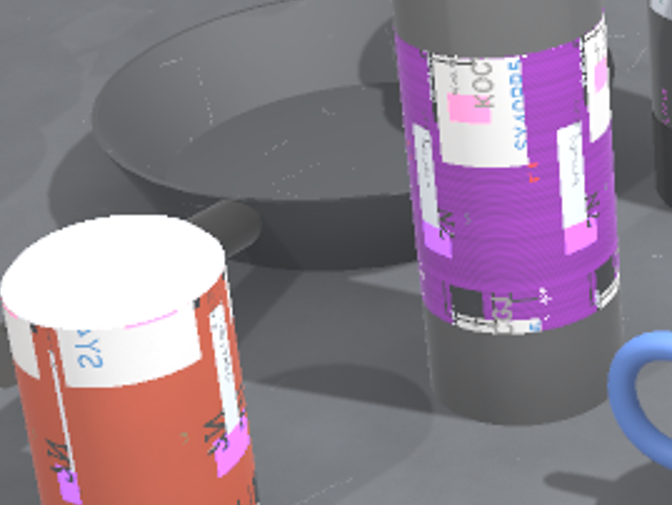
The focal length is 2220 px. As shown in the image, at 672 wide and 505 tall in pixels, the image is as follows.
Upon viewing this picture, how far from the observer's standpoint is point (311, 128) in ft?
3.538

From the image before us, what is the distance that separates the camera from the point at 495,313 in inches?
31.91

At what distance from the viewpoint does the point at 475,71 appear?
76.5cm

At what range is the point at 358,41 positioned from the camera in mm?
1120

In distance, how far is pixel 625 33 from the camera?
1.152m

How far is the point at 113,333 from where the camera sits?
2.351 feet

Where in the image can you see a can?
(133, 401)
